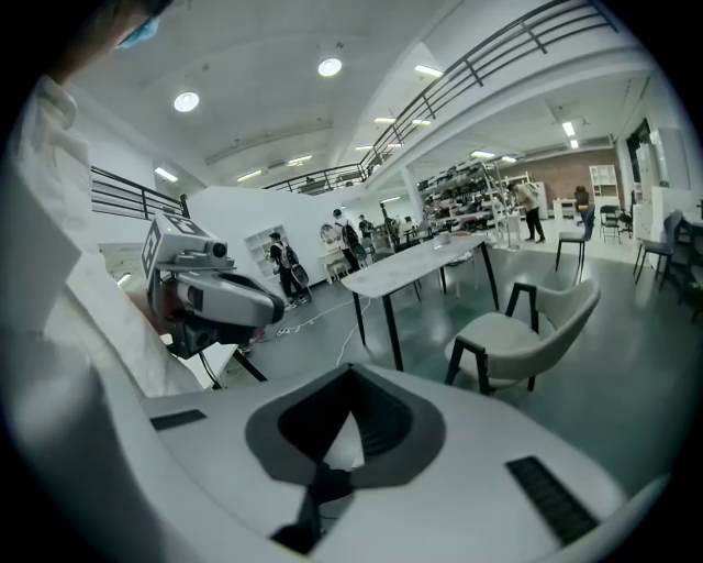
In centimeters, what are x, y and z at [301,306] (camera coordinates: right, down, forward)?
(-106.5, 47.8, 326.9)

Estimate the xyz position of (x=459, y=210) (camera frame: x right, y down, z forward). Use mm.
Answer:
(2319, -1583, 3091)

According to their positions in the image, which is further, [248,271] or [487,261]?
[248,271]

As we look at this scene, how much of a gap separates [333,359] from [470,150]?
219.65 inches

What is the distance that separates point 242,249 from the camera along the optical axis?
351.8 centimetres

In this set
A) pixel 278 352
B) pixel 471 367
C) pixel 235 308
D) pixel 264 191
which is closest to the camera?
pixel 235 308

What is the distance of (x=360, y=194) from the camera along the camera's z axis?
16.605ft

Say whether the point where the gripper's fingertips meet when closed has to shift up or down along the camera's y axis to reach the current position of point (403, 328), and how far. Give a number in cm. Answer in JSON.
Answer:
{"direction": "down", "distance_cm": 40.9}

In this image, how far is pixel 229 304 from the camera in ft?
0.406

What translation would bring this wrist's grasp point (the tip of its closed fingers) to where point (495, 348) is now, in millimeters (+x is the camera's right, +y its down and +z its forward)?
(616, 226, 445)

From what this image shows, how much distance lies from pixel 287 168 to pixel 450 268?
7.969 meters

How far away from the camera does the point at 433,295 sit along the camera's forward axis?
1.977 metres

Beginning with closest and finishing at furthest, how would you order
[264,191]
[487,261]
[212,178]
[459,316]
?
1. [487,261]
2. [459,316]
3. [264,191]
4. [212,178]

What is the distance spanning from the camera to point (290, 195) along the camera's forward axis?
149.26 inches

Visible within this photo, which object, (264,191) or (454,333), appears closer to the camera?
(454,333)

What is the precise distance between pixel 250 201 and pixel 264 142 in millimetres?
3564

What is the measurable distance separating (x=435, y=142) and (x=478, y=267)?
2.659m

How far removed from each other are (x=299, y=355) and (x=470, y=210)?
398.6 centimetres

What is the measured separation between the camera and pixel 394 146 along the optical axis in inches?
154.22

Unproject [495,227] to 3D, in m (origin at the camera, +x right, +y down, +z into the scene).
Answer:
(2.635, -1.034, 2.421)

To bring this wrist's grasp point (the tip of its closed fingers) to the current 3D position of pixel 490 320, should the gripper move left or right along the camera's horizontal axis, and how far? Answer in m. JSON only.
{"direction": "right", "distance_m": 0.712}

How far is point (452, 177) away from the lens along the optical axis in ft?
9.001

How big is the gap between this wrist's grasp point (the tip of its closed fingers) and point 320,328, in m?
2.226

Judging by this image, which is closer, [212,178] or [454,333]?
[454,333]

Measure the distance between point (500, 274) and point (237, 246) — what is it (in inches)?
200.96

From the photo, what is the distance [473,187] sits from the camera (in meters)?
2.482

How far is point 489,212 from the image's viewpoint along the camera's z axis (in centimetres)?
242.5
